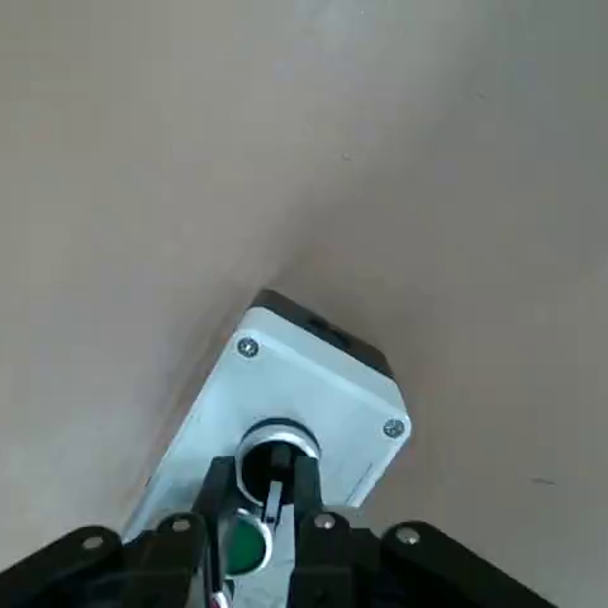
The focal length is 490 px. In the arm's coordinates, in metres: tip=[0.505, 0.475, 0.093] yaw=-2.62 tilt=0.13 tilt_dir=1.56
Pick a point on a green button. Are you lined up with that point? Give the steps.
Green button: at (246, 546)
Spot straight below the gripper: (268, 476)
Offset right in the image ≈ -0.009 m
Offset up in the image ≈ -0.027 m
Image right, in the arm's axes = (cos(yaw), sin(yaw)) = (cos(-2.62), sin(-2.62)) = (-0.867, -0.498)
Image up, in the arm's axes = (-sin(yaw), cos(yaw)) = (0.498, -0.867)
Move = offset right × image right + offset up × image up = -0.009 × (-0.867, -0.498) + (-0.027) × (0.498, -0.867) = (-0.006, 0.028) m
Target = tip + move = (0.505, 0.475) + (-0.006, 0.028) = (0.499, 0.503) m
Distance to move = √((-0.006)² + 0.028²) = 0.029 m
Lined up (within 0.02 m)? 0.029 ≥ 0.02, so no
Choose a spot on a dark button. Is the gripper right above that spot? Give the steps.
Dark button: at (276, 446)
Spot straight below the gripper: (268, 476)
Offset right in the image ≈ 0.002 m
Offset up in the image ≈ 0.009 m
Image right, in the arm's axes = (cos(yaw), sin(yaw)) = (cos(-2.62), sin(-2.62)) = (-0.867, -0.498)
Image up, in the arm's axes = (-sin(yaw), cos(yaw)) = (0.498, -0.867)
Move = offset right × image right + offset up × image up = 0.002 × (-0.867, -0.498) + 0.009 × (0.498, -0.867) = (0.003, -0.009) m
Target = tip + move = (0.505, 0.475) + (0.003, -0.009) = (0.508, 0.466) m
Distance to move = √(0.003² + (-0.009)²) = 0.009 m
Lined up (within 0.02 m)? 0.009 < 0.02, so yes
